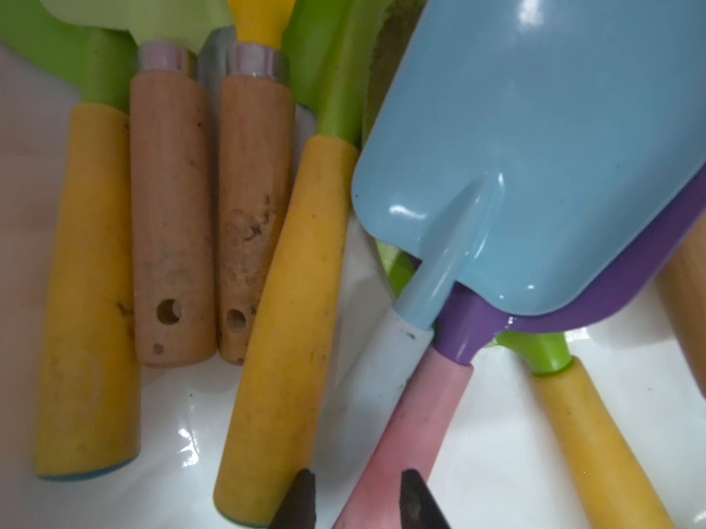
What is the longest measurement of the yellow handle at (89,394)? It measures roughly 9.9 cm.
